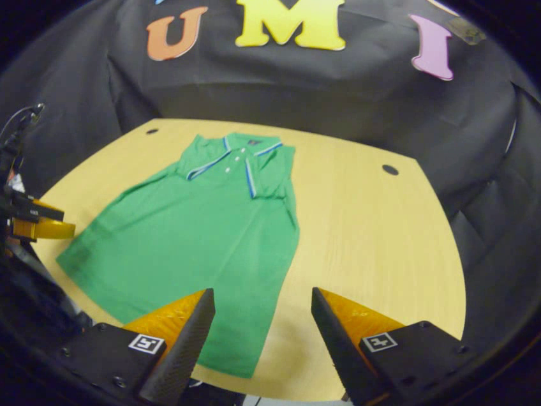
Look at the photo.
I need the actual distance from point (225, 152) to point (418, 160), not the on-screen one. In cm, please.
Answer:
about 67.6 centimetres
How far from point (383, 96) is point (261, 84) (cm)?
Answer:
about 40.4 centimetres
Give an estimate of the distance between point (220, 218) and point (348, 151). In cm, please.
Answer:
about 46.4 centimetres
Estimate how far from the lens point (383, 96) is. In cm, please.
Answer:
about 49.3 centimetres
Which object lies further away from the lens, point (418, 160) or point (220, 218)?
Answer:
point (418, 160)
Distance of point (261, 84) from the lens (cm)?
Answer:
about 58.4 centimetres
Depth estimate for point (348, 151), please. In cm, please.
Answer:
about 59.2 centimetres
